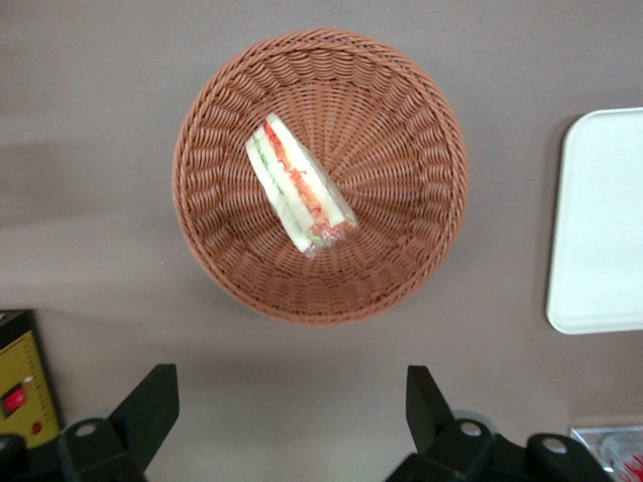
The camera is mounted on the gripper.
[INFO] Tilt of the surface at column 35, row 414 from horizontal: 89 degrees
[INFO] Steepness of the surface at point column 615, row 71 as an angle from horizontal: 0 degrees
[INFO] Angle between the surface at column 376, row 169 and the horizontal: 4 degrees
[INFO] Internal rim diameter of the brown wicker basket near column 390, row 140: 27.3 centimeters
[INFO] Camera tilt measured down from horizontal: 74 degrees
